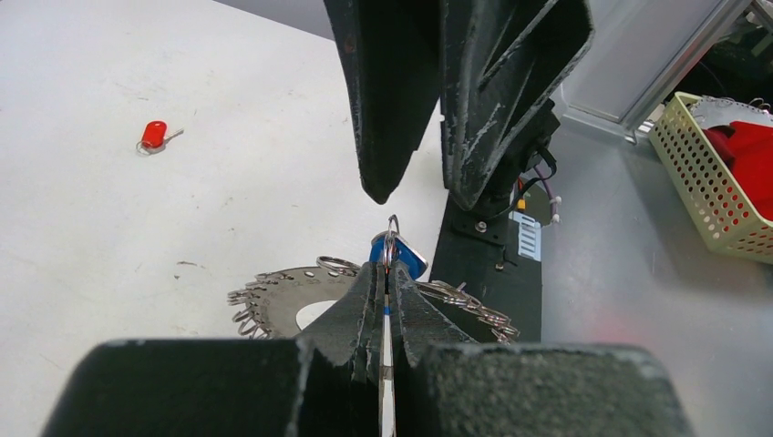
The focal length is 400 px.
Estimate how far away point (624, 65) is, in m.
0.652
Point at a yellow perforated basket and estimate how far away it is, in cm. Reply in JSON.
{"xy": [736, 232], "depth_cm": 51.9}
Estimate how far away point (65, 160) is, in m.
0.413
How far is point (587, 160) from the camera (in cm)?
63.3
